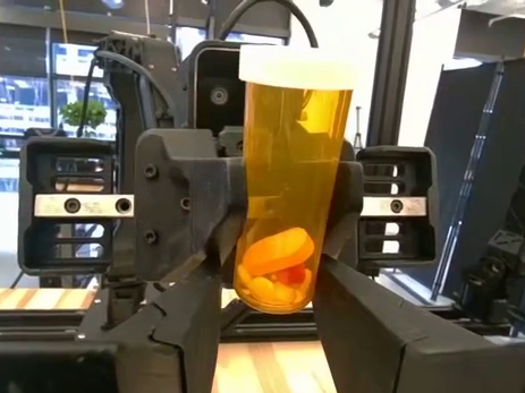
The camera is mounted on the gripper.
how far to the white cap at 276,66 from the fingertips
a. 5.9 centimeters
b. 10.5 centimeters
a.
